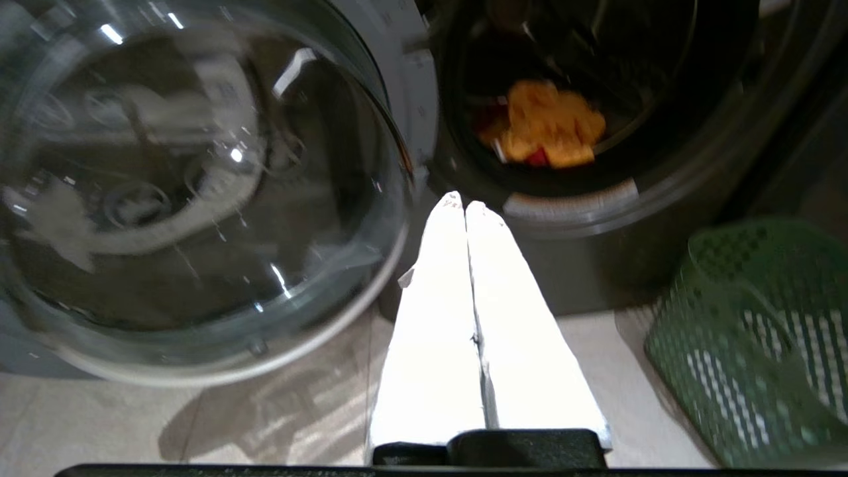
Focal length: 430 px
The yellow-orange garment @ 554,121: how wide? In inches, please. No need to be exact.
Approximately 5 in
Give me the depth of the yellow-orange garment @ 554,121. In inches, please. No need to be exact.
Approximately 32 in
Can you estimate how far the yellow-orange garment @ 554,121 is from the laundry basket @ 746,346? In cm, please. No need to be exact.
Approximately 49 cm
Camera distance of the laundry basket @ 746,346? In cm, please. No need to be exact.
Approximately 63 cm
